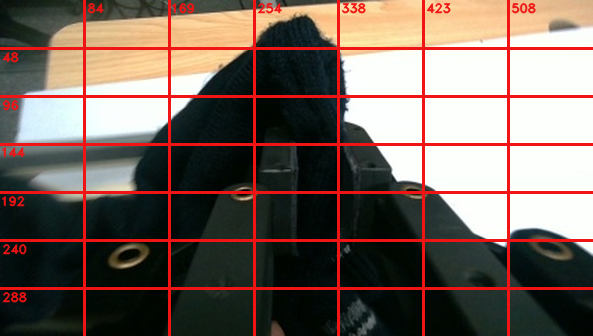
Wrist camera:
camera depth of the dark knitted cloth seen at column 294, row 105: 10 centimetres.
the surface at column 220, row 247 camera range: 6 centimetres.
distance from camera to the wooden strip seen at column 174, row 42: 28 centimetres.
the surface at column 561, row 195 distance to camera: 24 centimetres.
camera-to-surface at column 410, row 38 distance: 31 centimetres.
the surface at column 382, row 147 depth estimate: 24 centimetres.
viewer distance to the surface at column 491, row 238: 21 centimetres.
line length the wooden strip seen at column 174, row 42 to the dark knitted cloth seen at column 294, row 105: 23 centimetres.
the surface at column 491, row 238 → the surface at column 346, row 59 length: 19 centimetres.
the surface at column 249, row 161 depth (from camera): 11 centimetres.
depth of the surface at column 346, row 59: 28 centimetres.
